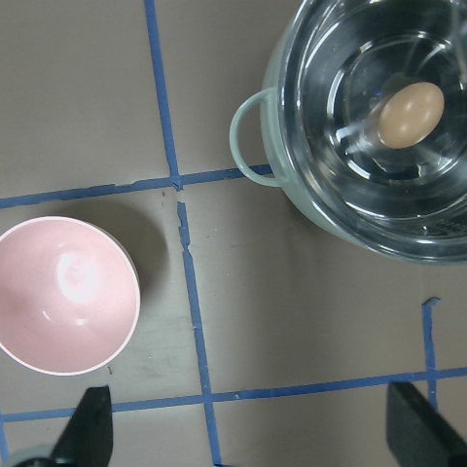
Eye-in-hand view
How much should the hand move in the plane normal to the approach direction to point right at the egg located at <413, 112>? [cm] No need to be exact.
15 cm right; 13 cm up
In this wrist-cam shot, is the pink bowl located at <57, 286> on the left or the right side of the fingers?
left
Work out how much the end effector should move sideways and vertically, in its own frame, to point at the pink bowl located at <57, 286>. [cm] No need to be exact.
17 cm left; 3 cm down
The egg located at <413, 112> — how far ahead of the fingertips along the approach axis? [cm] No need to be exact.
around 22 cm
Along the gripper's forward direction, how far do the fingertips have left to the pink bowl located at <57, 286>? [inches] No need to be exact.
around 12 in
